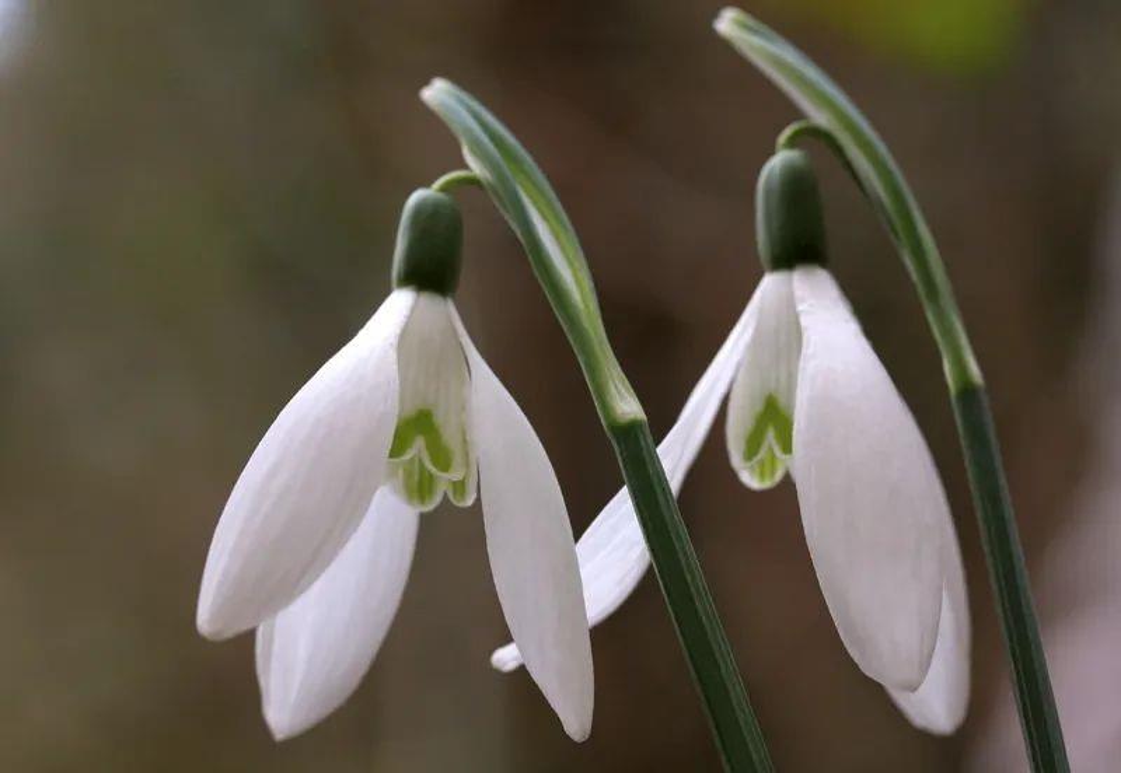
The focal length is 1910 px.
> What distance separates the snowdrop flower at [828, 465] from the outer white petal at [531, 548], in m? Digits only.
0.015
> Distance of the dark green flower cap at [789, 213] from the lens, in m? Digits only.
0.100
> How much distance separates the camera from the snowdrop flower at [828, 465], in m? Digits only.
0.091
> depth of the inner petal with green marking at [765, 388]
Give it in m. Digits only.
0.103
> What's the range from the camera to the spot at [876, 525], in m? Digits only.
0.089
